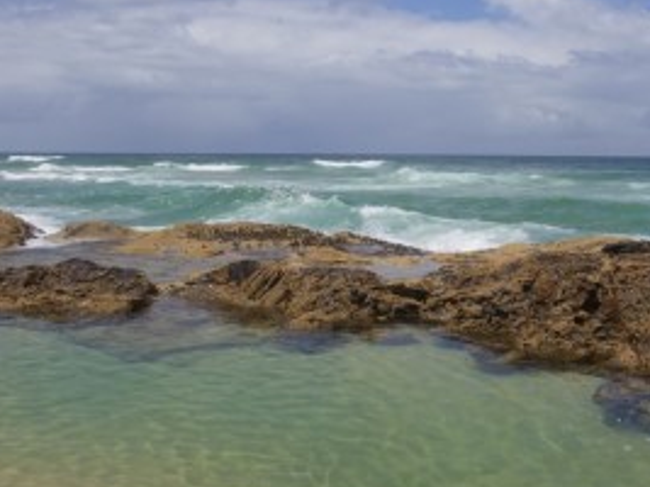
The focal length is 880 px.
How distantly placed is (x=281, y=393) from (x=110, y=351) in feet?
7.81

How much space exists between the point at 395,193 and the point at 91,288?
2894 cm

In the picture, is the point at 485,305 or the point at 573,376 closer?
the point at 573,376

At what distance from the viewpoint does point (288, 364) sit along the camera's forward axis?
8791mm

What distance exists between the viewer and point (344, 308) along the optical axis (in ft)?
34.5

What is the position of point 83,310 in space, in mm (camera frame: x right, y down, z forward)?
(-2915, 844, 11216)

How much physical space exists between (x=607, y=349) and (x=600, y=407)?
1722 millimetres

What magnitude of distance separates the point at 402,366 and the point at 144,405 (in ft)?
8.32

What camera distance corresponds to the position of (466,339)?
381 inches

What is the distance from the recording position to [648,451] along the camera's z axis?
6044 millimetres

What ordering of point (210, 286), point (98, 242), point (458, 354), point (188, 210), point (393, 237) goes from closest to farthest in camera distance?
point (458, 354)
point (210, 286)
point (98, 242)
point (393, 237)
point (188, 210)

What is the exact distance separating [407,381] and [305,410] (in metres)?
1.25

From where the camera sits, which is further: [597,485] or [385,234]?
[385,234]

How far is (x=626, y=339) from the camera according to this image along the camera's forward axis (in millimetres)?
8781

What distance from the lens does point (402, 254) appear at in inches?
656

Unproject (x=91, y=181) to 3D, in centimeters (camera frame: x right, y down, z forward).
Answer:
(-1223, -322, 4885)

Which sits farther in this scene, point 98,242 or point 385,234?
point 385,234

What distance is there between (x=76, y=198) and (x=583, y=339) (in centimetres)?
3002

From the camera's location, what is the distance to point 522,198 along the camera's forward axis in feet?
118

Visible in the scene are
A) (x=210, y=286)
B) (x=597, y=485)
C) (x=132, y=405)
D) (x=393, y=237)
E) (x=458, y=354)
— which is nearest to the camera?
(x=597, y=485)

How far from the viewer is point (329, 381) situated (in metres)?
8.16

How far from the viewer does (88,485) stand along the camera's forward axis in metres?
5.81

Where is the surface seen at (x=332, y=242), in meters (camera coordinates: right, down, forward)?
(0.20, 0.00, 18.11)
